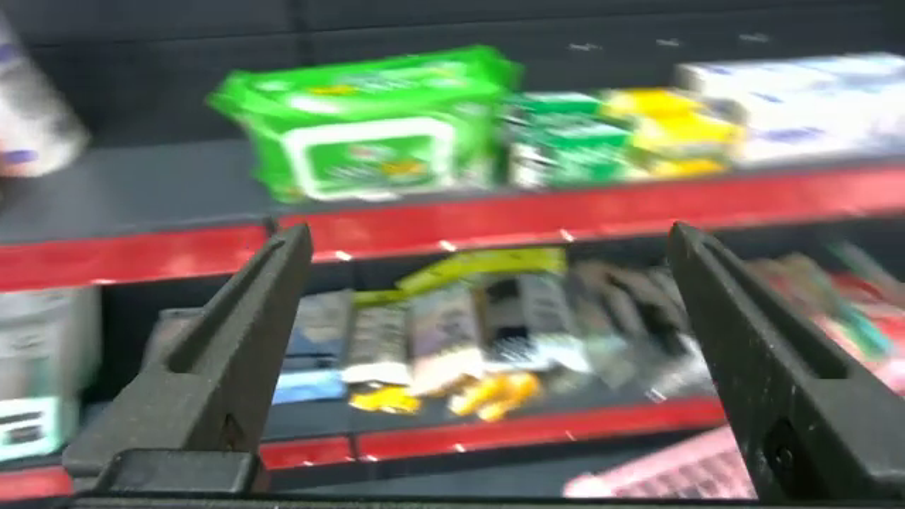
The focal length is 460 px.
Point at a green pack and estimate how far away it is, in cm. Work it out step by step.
Location: (369, 129)
Edges: (362, 62), (376, 197)
Size in the image = √((376 - 362)² + (197 - 62)²) = 136 px
Physical size ≈ 10.6 cm
Distance from the camera = focal length × physical size / size in the image = 460 × 10.6 / 136 = 35.9 cm
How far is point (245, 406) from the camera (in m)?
0.091
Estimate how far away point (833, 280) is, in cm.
101.4
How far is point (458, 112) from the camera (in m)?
0.341
